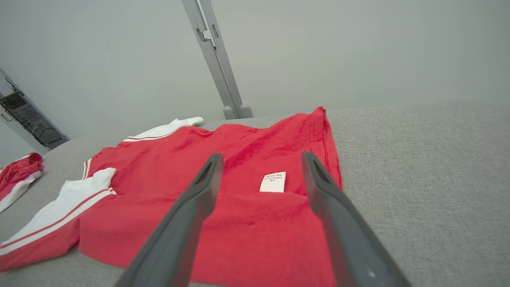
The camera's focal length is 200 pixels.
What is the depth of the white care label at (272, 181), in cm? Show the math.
Real span ≈ 2.6 cm
Edge pixels: (261, 181), (284, 182)
Apparent span = √((284 − 261)² + (182 − 181)²) = 23 px
Distance from the camera = focal length × real span / apparent span = 200 × 2.6 / 23 = 22.6 cm
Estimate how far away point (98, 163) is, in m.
0.350
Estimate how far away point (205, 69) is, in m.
0.666
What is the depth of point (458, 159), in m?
0.206
